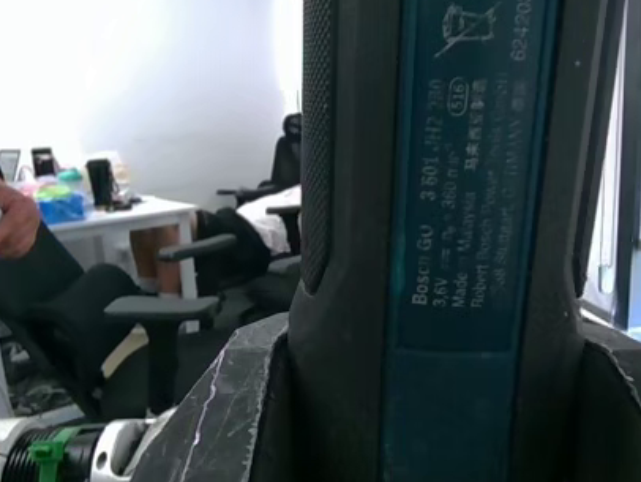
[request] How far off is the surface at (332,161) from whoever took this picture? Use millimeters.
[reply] 65 millimeters
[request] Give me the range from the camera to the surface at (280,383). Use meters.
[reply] 0.074 meters
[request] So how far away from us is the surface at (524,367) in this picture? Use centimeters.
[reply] 6.7 centimeters
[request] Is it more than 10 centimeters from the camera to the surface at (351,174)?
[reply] no
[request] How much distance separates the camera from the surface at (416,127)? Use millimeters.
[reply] 60 millimeters
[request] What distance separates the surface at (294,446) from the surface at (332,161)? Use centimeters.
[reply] 3.7 centimeters
